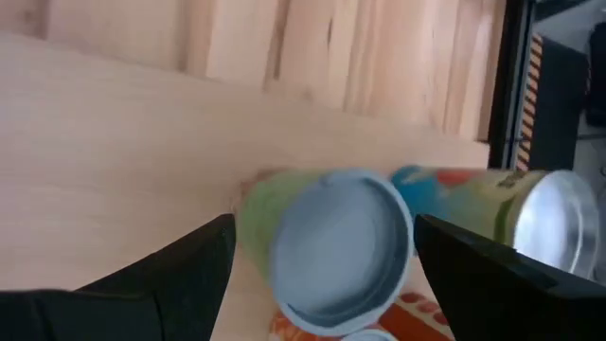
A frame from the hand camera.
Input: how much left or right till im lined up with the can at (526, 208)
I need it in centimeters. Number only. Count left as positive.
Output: -9.4
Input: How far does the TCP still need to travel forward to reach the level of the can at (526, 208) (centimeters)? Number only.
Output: 3.0
